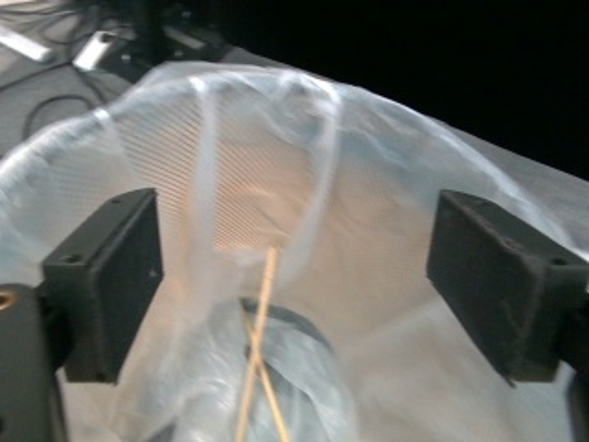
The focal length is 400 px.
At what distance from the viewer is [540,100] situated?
1.192 metres

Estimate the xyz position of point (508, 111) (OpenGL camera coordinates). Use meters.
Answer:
(0.654, 0.335, -1.257)

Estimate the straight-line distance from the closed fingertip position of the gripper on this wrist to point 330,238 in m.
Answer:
0.166

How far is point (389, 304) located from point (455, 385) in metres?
0.074

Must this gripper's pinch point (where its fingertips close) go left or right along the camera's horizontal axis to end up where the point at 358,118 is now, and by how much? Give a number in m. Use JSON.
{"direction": "right", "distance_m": 0.028}

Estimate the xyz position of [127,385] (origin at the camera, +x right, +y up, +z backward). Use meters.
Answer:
(-0.112, -0.110, -0.260)

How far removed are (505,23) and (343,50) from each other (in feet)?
1.550

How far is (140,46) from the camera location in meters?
1.501

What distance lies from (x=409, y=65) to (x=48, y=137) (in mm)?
1300

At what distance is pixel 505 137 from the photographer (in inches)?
52.20

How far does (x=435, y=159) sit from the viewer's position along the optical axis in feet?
0.632

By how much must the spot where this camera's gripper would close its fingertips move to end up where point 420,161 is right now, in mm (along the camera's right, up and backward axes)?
(58, 31, -86)

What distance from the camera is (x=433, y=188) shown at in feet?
0.657

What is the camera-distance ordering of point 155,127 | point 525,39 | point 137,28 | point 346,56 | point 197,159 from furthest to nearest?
1. point 137,28
2. point 346,56
3. point 525,39
4. point 197,159
5. point 155,127

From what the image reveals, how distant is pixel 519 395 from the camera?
16.7 centimetres

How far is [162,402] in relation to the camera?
28.4cm

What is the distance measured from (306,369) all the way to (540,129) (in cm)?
122.3

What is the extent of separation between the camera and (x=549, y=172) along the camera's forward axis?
146.8 cm

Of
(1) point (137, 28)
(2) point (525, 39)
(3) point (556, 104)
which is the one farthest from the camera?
(1) point (137, 28)

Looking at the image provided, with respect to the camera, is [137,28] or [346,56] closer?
[346,56]

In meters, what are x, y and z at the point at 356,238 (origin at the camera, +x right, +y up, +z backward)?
(0.040, -0.011, -0.264)

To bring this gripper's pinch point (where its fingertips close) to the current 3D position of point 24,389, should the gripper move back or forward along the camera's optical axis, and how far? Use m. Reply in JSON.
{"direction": "back", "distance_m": 0.062}

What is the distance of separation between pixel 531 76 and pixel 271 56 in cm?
84.5

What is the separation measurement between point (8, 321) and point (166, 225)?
0.183 metres

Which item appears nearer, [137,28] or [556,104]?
[556,104]

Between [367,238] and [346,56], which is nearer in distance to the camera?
[367,238]

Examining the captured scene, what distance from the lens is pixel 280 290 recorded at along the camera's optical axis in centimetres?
34.9
